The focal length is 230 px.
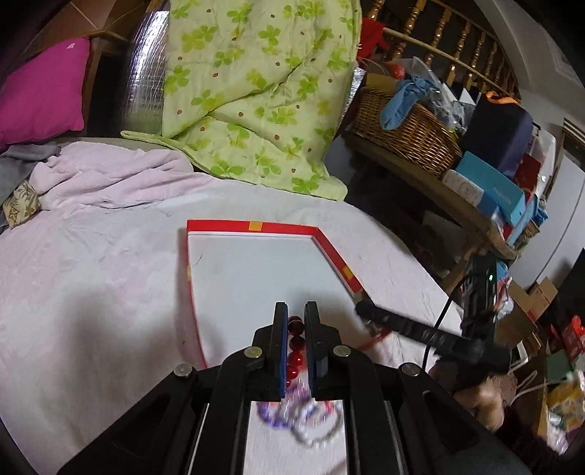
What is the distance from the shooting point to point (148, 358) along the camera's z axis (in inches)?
7.22

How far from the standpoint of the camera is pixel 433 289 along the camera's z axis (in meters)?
0.532

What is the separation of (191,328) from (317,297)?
195 millimetres

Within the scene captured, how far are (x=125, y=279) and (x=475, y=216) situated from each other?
0.771 metres

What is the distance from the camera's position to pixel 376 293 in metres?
0.424

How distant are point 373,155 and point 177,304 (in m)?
0.903

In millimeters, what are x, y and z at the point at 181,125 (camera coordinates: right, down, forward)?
(-399, -451, 643)

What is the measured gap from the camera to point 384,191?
111.5cm

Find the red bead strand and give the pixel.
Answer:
(296, 342)

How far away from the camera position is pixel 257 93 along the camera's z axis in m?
0.719

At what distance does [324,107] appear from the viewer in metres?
0.825

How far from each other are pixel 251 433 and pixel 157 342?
14.1cm

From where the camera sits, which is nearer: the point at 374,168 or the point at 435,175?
the point at 435,175

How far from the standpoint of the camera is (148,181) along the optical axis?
39.7 cm

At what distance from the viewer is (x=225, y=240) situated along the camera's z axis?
374 mm

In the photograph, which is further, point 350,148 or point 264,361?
point 350,148

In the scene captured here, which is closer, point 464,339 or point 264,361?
point 264,361

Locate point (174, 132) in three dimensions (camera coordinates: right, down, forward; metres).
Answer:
(-0.426, -0.430, 0.651)
